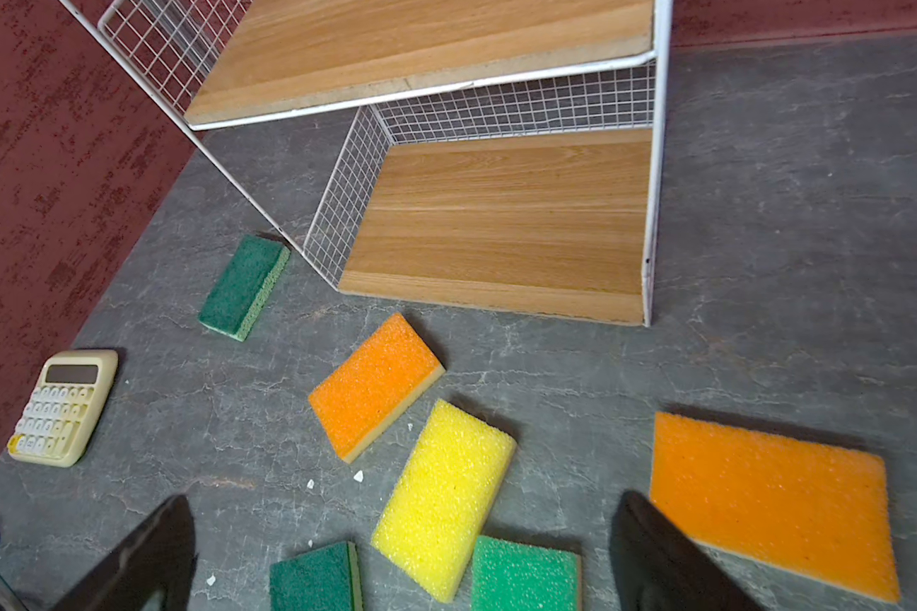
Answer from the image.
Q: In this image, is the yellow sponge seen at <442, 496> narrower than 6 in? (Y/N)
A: Y
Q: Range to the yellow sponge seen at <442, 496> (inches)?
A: approx. 14.0 in
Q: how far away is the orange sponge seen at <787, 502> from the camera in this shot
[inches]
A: approx. 11.0 in
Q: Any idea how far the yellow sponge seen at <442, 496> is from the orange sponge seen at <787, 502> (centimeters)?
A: approx. 21.2 cm
